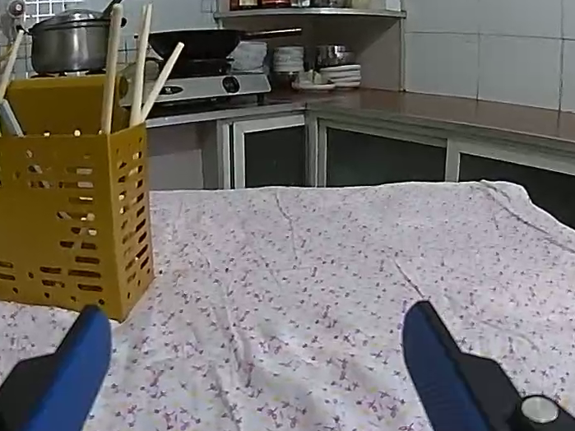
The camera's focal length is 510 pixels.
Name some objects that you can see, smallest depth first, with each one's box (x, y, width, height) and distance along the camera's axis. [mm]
gas stove: [123, 72, 148, 40], 1391 mm
black frying pan: [149, 29, 94, 34], 1530 mm

